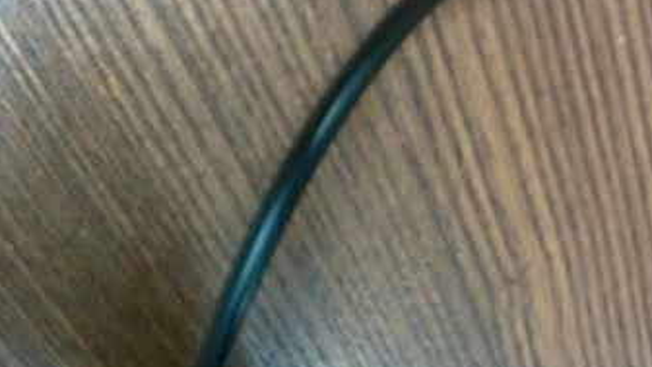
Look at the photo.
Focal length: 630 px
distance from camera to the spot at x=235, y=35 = 8.2 centimeters.
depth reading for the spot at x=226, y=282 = 9.1 centimeters.
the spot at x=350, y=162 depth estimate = 9.4 centimeters.
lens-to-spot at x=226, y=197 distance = 8.7 centimeters.
